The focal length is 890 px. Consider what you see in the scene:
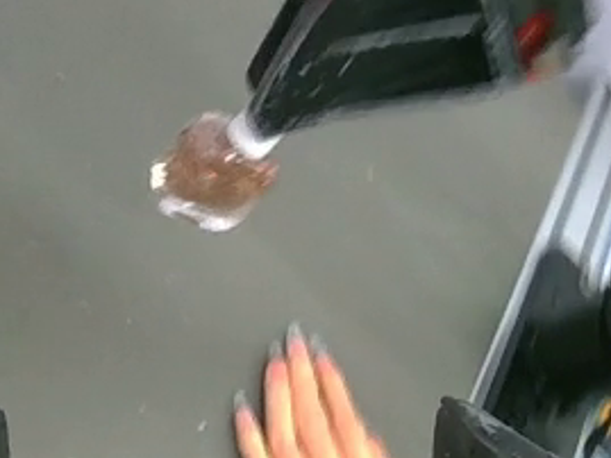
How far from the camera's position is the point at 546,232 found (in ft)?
2.181

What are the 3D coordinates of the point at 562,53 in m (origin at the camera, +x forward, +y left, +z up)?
(0.254, -0.069, 0.047)

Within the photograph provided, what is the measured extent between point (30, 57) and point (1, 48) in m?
0.016

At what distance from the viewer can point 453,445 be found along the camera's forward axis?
13.7cm

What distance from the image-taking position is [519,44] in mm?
252

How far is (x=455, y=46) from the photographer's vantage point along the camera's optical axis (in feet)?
0.864

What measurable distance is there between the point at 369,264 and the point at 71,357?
0.207m

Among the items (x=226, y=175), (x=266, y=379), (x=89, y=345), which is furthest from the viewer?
(x=266, y=379)

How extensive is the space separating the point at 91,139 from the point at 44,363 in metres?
0.128

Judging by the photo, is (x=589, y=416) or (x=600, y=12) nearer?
(x=589, y=416)

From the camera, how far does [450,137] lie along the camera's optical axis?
644mm

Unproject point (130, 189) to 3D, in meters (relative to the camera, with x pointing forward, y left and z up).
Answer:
(0.463, 0.092, 0.021)

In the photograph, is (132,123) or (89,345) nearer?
(89,345)

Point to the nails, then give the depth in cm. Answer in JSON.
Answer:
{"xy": [275, 348], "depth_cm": 47.4}

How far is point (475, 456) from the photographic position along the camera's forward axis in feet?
0.408

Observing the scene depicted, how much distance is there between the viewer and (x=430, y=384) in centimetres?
53.4

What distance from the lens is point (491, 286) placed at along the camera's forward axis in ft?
1.983

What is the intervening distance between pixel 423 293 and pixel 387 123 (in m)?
0.122
